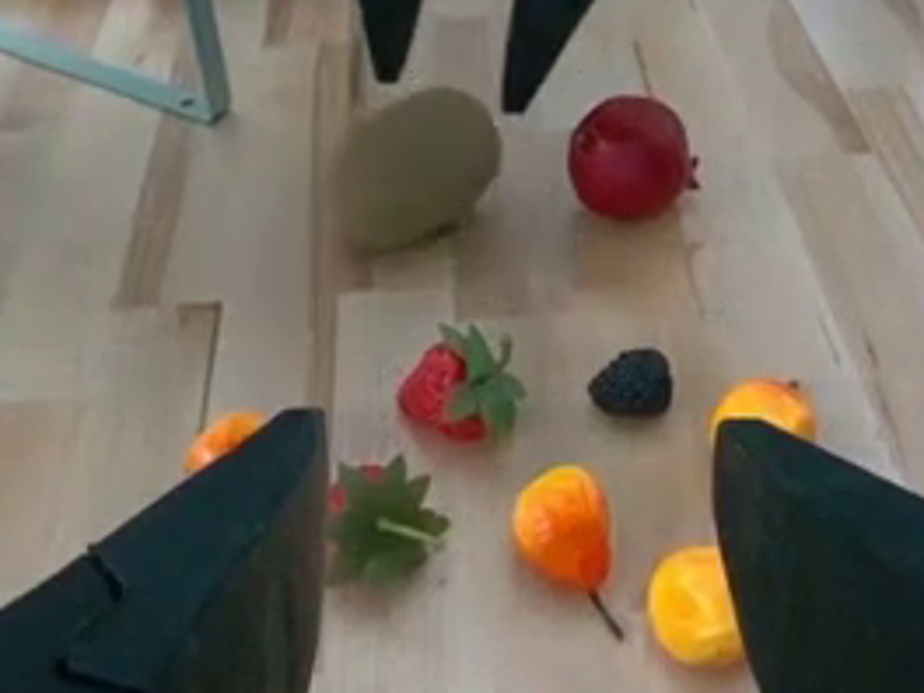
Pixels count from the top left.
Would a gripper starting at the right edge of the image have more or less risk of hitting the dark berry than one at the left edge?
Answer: more
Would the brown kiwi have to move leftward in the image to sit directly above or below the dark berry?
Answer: no
